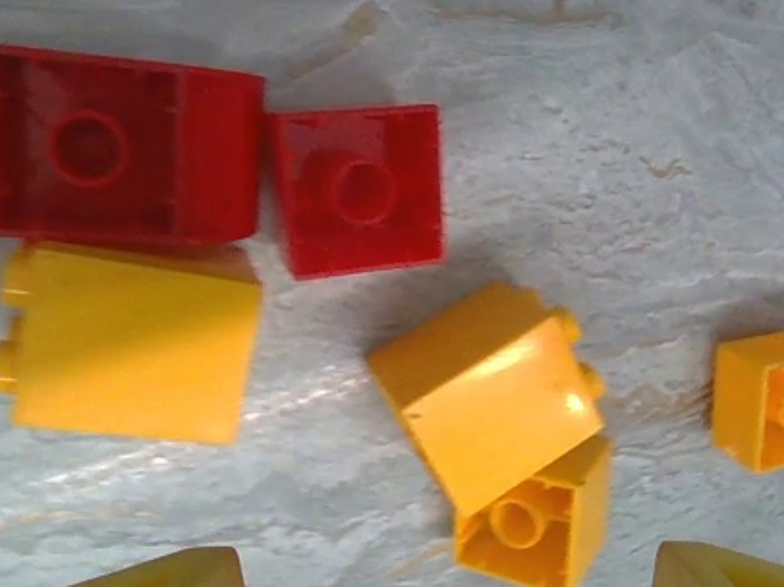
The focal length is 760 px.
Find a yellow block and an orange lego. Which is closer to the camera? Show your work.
Yellow block: at (130, 344), depth ≈ 13.2 cm
Orange lego: at (783, 387), depth ≈ 20.4 cm
Comparison: 13.2 < 20.4
Closer: yellow block
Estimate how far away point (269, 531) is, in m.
0.185
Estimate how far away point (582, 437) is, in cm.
16.9
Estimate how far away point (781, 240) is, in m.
0.214
